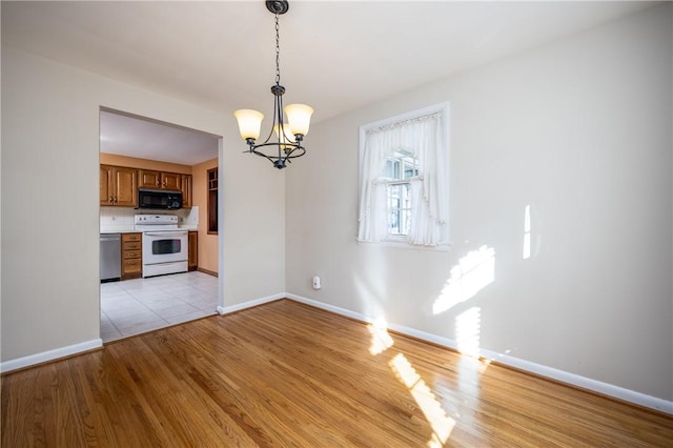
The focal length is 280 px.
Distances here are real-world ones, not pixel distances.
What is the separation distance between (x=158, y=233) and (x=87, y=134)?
3.81 metres

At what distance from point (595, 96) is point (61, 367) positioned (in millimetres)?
4590

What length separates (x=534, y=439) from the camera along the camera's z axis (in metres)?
1.54

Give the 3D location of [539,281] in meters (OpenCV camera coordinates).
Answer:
(1.59, 0.45, 2.18)

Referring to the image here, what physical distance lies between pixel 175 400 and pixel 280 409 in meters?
0.72

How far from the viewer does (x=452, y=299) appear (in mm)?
2623

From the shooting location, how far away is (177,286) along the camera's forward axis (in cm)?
506

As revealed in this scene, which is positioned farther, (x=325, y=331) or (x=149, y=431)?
(x=325, y=331)

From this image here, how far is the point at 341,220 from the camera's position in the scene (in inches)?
141

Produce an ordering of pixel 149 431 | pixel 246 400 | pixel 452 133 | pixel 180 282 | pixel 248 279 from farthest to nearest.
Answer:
pixel 180 282
pixel 248 279
pixel 452 133
pixel 246 400
pixel 149 431

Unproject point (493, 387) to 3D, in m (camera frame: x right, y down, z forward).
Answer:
(1.14, 1.19, 2.03)

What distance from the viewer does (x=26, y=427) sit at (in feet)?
5.31

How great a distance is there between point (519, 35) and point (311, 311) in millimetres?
3467

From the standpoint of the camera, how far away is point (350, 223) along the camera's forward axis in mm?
3475

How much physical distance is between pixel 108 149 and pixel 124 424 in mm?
5488

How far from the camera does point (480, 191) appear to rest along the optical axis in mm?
2480

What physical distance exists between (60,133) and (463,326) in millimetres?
3994

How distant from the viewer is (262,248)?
4008mm

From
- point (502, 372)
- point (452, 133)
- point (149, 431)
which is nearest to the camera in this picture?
point (149, 431)

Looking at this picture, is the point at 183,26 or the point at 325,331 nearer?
the point at 183,26

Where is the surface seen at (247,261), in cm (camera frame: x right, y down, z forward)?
(-122, 51, 382)

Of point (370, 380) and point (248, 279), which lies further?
point (248, 279)

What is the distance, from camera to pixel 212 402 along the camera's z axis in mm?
1849
